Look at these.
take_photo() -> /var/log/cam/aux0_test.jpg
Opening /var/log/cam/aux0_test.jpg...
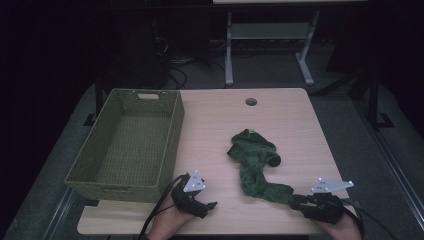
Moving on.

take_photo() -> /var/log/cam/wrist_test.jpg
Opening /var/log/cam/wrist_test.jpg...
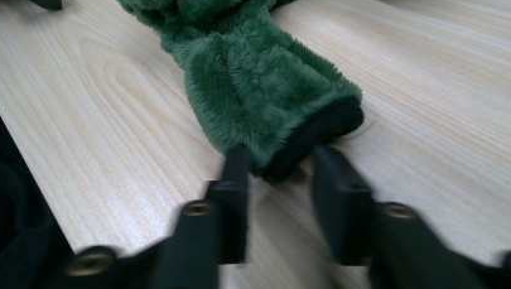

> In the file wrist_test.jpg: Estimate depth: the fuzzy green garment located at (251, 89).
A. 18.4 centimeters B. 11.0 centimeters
B
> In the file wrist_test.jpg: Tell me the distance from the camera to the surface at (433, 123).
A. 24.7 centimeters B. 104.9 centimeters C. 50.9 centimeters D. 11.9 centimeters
D
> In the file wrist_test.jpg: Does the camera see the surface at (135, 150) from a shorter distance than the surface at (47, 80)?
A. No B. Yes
B
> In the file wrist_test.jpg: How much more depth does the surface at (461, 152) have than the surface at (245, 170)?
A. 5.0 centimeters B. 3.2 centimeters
B
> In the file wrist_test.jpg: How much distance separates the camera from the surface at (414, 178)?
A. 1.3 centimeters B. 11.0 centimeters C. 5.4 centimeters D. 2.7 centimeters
B
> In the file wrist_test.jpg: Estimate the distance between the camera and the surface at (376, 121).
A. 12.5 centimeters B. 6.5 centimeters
A
